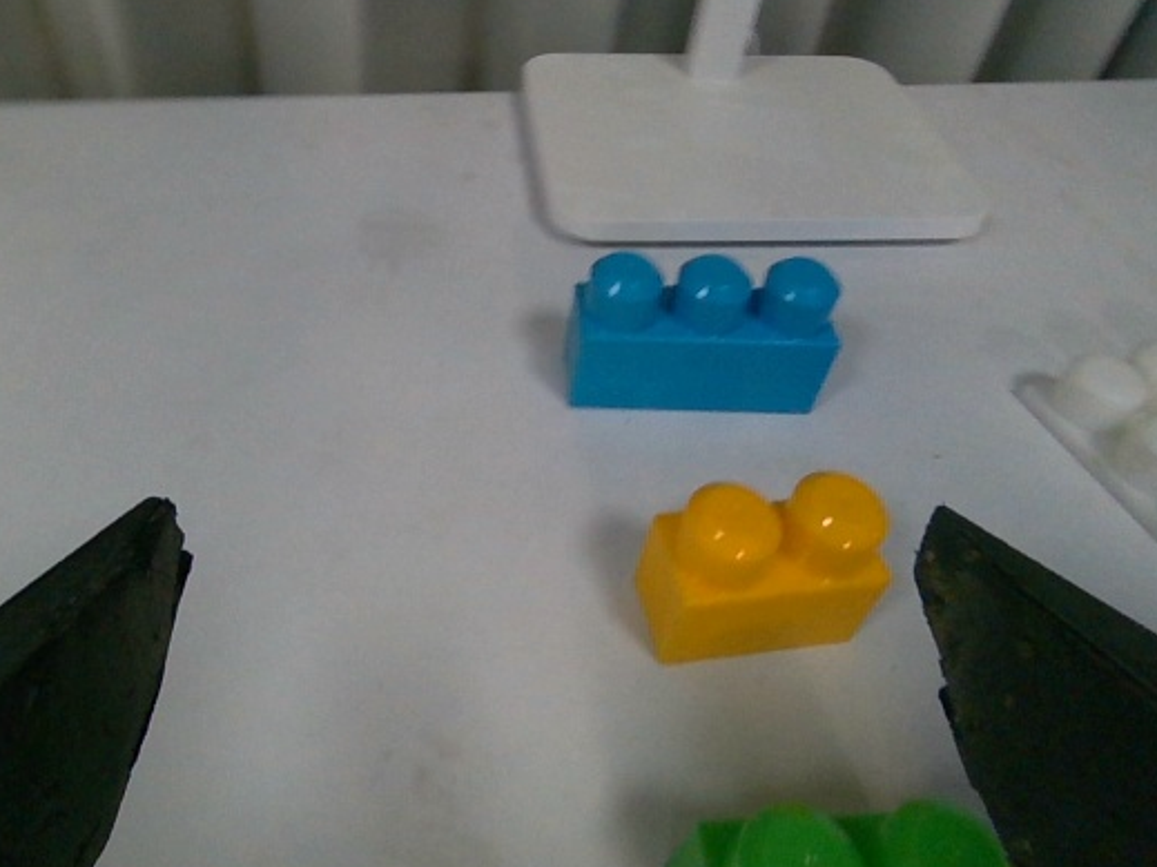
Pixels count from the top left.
the yellow block - width ... 7.3 cm
distance camera to the yellow block ... 24.6 cm
